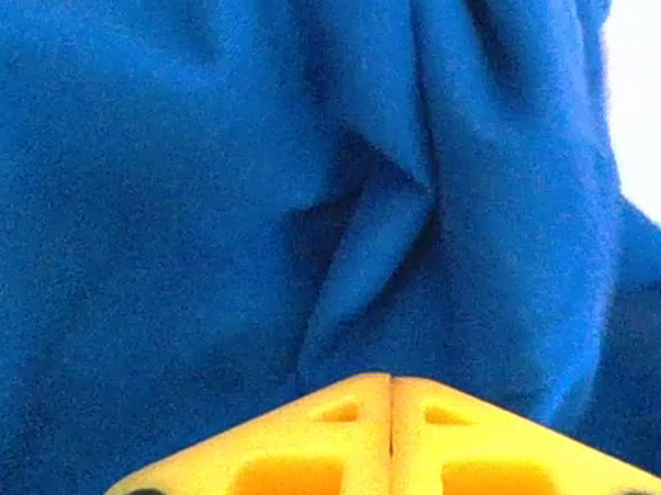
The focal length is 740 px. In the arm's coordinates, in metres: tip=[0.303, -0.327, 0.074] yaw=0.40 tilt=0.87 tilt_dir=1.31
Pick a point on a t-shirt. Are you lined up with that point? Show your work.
T-shirt: at (456, 161)
Going straight down, the gripper lands at: (264, 387)
Offset right in the image ≈ 0.019 m
Offset up in the image ≈ 0.037 m
Image right, in the arm's axes = (cos(yaw), sin(yaw)) = (cos(0.40), sin(0.40)) = (0.921, 0.389)
Image up, in the arm's axes = (-sin(yaw), cos(yaw)) = (-0.389, 0.921)
Move = offset right · image right + offset up · image up = 0.019 · (0.921, 0.389) + 0.037 · (-0.389, 0.921) = (0.003, 0.041) m
Target = tip + move = (0.303, -0.327) + (0.003, 0.041) = (0.306, -0.286) m
Distance to move = √(0.003² + 0.041²) = 0.041 m
Lined up (within 0.02 m)? 0.041 ≥ 0.02, so no
